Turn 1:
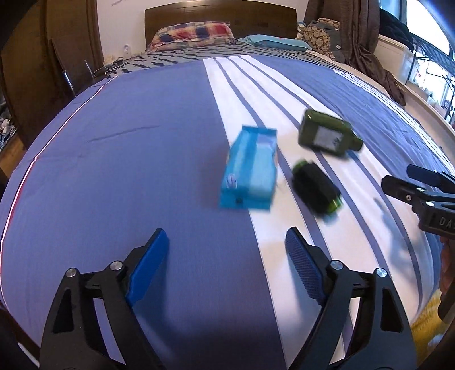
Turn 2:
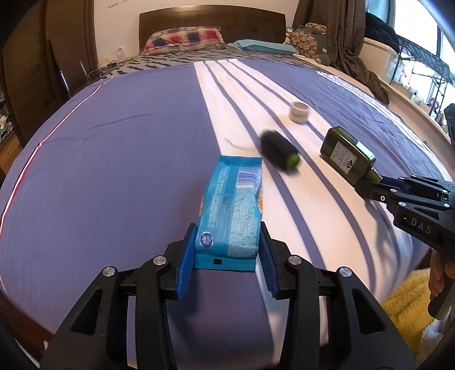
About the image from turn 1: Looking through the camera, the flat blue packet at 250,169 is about 5.5in away.
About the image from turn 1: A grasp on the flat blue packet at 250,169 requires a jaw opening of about 1.7in.
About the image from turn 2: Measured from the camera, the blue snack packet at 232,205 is 4.6in away.
